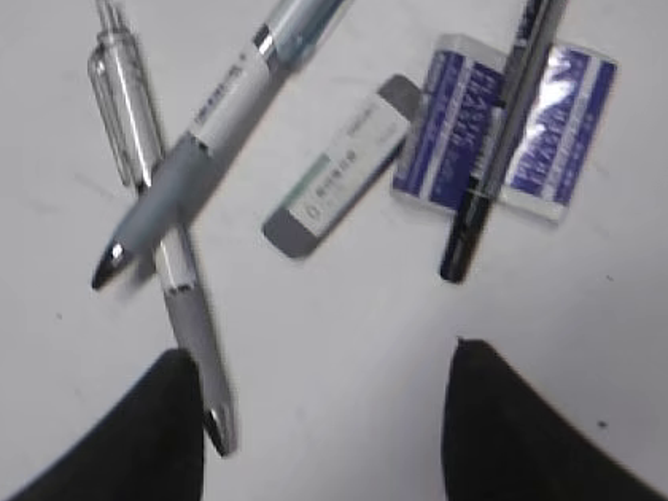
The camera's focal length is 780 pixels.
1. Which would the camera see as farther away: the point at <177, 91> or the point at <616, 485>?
Between the point at <616, 485> and the point at <177, 91>, the one that lies farther from the camera is the point at <177, 91>.
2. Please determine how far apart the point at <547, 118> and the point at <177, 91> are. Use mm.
The real-world distance between the point at <547, 118> and the point at <177, 91> is approximately 113 millimetres.
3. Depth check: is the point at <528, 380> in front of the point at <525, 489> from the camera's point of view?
no
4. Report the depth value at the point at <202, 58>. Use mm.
The point at <202, 58> is at a depth of 242 millimetres.
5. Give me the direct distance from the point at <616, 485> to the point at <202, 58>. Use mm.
In the real scene, the point at <616, 485> and the point at <202, 58> are separated by 194 millimetres, point to point.
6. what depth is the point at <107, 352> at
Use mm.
The point at <107, 352> lies at roughly 252 millimetres from the camera.
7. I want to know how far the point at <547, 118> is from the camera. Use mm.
The distance between the lens and the point at <547, 118> is 220 millimetres.
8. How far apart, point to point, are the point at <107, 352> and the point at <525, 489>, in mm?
The point at <107, 352> and the point at <525, 489> sit about 192 millimetres from each other.
